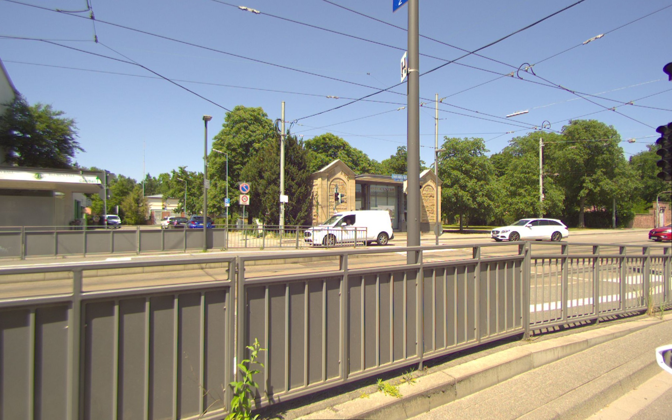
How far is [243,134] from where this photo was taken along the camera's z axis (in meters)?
37.1

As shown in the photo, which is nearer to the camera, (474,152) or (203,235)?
(203,235)

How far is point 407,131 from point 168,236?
11178 mm

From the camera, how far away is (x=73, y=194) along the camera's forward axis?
85.9ft

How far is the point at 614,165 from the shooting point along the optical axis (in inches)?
1770

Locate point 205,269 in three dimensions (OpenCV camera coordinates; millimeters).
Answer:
(-3629, 1485, 9396)

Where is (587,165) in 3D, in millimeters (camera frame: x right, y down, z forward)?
(32599, -5990, 45160)

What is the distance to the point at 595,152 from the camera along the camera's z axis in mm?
44821

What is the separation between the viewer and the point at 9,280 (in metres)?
7.71

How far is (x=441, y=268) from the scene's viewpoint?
388 inches

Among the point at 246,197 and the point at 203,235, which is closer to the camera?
the point at 203,235

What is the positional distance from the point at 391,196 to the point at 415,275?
19.8 meters

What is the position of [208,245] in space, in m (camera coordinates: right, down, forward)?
(-4.75, 1.17, 12.58)

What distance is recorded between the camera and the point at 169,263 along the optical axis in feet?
30.9

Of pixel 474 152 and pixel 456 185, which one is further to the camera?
pixel 474 152

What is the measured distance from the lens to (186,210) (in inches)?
2409

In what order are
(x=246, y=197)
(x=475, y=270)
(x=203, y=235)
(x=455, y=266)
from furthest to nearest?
(x=246, y=197)
(x=203, y=235)
(x=455, y=266)
(x=475, y=270)

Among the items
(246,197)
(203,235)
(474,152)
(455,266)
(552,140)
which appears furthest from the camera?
(552,140)

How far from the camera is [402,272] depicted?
9107 millimetres

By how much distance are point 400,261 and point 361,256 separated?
1.69 m

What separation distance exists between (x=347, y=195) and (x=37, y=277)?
63.0 ft

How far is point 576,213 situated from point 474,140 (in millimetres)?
25379

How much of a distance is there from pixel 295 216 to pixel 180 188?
41.0 metres
